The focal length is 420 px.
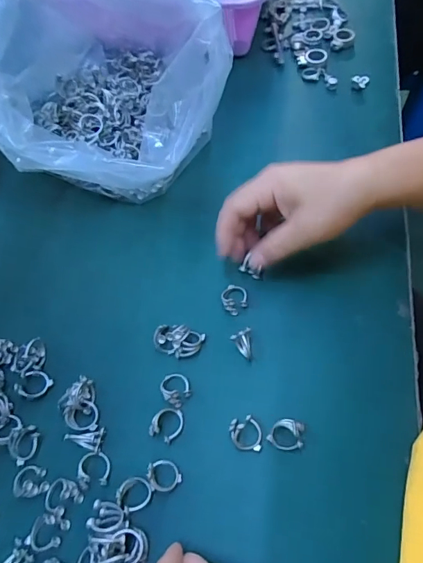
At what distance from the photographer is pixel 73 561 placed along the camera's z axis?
0.886 feet

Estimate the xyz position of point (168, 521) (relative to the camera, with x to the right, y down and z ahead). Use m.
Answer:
(-0.027, 0.156, 0.272)

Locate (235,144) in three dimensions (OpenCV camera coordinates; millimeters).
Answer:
(28, -150, 456)

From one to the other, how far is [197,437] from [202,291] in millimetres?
116

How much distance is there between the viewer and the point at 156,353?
33.2 centimetres

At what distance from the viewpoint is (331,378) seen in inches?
12.30

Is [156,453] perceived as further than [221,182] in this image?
No

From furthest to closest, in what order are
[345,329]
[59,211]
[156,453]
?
1. [59,211]
2. [345,329]
3. [156,453]

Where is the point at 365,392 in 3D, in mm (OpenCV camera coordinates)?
(116, 83, 302)

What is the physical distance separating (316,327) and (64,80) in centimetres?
36.3

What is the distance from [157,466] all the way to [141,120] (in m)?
0.32

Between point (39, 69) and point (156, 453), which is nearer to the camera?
point (156, 453)

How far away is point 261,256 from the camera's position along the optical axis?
32.2cm

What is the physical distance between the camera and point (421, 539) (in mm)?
232

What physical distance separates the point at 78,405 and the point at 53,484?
0.05m

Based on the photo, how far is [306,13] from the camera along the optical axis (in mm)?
528

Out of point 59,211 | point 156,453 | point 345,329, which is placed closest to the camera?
point 156,453

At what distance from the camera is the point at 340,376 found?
0.31 meters

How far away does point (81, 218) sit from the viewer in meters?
0.42

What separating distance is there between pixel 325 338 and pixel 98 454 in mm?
190

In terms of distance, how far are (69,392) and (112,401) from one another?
0.03 metres

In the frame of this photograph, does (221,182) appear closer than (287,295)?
No

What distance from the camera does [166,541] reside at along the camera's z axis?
0.27 metres
